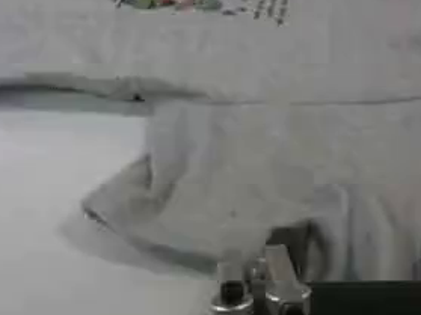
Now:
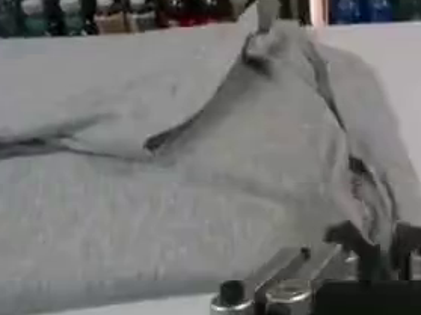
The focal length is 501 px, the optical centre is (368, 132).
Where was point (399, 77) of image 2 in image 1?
out of view
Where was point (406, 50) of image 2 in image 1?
out of view
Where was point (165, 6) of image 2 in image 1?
out of view
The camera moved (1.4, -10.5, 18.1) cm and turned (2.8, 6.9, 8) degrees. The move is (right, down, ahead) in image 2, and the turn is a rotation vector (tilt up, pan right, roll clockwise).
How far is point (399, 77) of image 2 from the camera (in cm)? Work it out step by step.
Same point in image 1: out of view, so can't triangulate
Depth: about 32.2 cm
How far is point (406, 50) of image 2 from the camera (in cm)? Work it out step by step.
Same point in image 1: out of view, so can't triangulate
Depth: about 35.3 cm
